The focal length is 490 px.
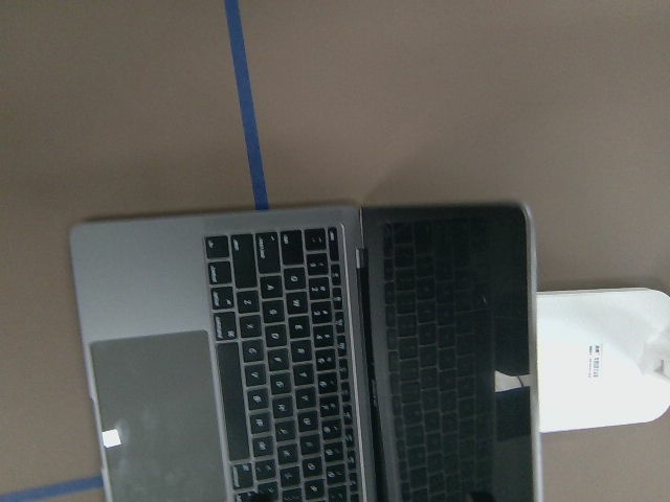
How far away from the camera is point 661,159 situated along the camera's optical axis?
0.43 m

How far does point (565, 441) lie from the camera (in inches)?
17.33

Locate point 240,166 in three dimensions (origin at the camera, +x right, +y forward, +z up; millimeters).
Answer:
(-73, 373, 66)

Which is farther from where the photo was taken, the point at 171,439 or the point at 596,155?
the point at 596,155

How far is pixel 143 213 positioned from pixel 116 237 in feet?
0.09

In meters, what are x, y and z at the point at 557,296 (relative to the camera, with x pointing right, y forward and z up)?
(0.188, 0.412, -0.037)

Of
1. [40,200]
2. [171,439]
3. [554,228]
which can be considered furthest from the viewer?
[554,228]

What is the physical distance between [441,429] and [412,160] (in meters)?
0.22

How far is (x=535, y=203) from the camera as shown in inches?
16.39

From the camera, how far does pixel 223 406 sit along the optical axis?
1.254 feet

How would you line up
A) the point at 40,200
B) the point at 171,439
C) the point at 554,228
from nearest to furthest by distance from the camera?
the point at 40,200, the point at 171,439, the point at 554,228

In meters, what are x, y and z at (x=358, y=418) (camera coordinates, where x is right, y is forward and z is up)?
(0.019, 0.401, -0.137)

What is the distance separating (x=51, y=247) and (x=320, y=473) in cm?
27.4

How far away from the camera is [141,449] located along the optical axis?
376 millimetres

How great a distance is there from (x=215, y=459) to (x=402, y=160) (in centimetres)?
28.2

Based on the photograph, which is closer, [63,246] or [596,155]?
[63,246]

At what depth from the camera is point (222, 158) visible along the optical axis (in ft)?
1.22

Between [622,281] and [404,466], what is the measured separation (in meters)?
0.25

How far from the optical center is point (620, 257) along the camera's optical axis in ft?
1.42

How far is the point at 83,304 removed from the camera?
36.1 centimetres

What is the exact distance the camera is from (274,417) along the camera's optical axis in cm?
39.0

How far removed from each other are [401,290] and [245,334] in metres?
0.13
